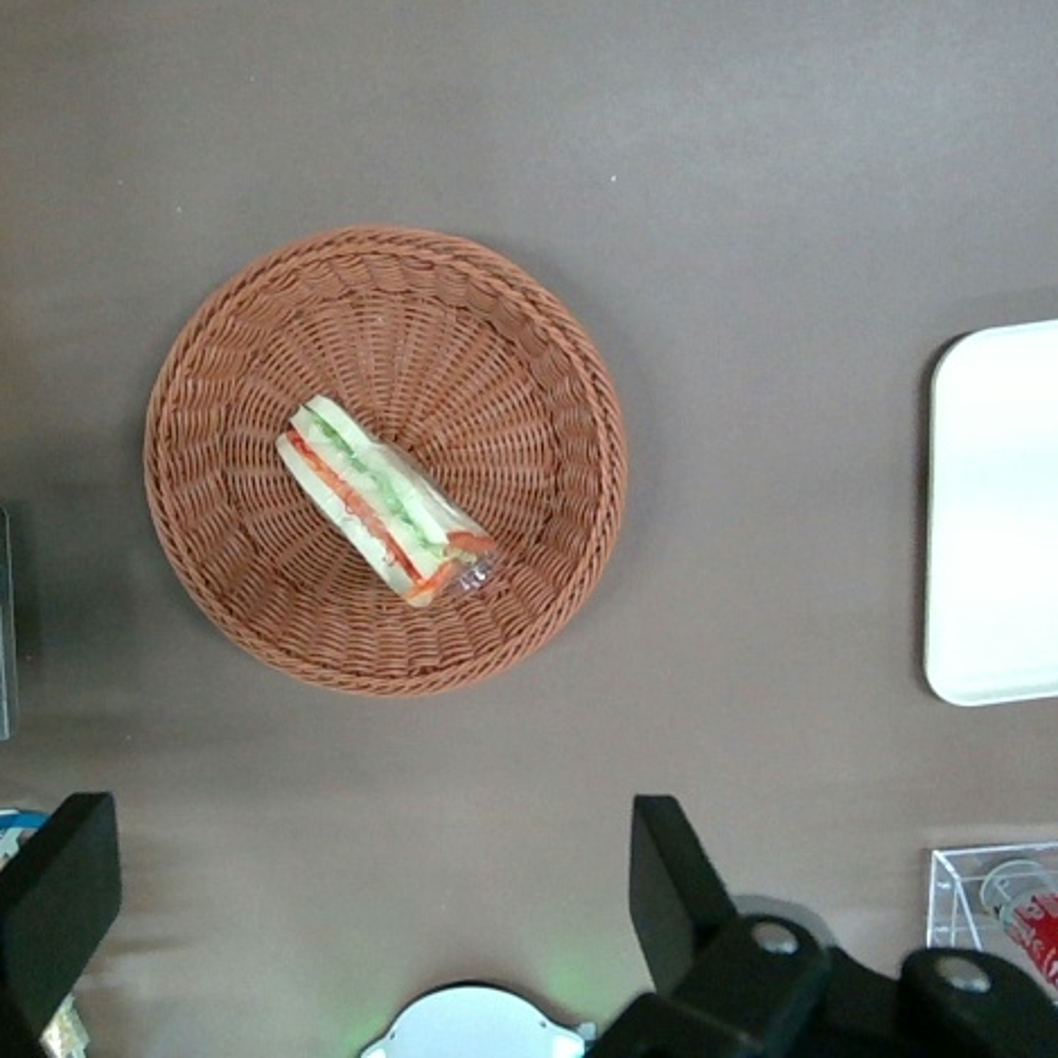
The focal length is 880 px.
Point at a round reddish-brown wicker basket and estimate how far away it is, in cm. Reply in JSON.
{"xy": [463, 364], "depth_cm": 54.6}
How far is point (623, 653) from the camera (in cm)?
62.3
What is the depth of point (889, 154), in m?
0.52
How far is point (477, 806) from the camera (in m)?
0.67
